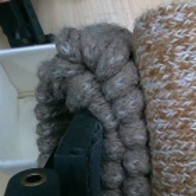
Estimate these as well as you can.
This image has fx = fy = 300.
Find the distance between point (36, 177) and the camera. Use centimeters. Somewhere near 7.4 centimeters.
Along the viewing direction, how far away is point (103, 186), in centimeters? I'd say 9.5 centimeters.
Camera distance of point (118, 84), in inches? Approximately 3.7 inches.
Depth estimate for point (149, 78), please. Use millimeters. Somewhere near 89 millimeters.
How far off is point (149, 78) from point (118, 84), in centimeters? I get 1.0 centimeters.
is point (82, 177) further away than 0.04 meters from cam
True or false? True.
